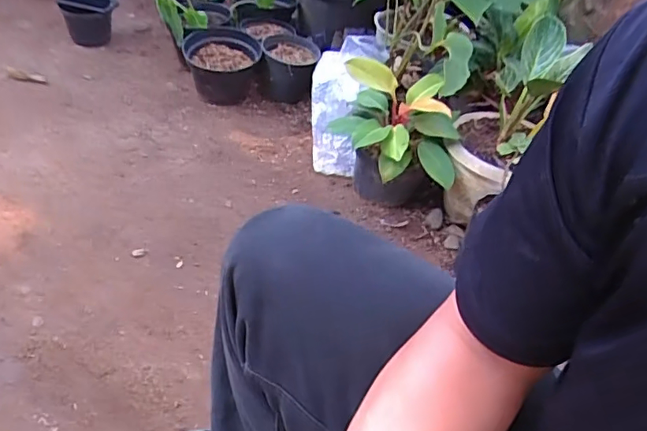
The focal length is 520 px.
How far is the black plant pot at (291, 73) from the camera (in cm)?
129.4
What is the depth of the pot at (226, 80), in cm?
129.5
